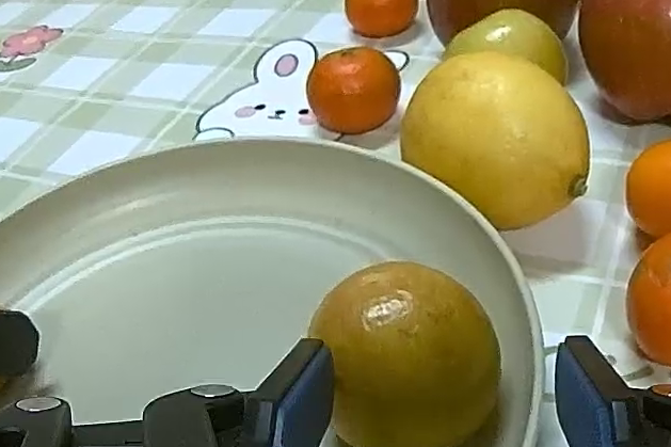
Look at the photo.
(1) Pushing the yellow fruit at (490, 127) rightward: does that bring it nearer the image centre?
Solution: No.
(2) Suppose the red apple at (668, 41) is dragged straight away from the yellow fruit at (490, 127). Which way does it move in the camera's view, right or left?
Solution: Right.
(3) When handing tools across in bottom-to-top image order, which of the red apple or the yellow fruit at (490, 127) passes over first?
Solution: The yellow fruit.
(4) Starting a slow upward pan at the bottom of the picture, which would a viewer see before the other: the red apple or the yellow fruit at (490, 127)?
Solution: The yellow fruit.
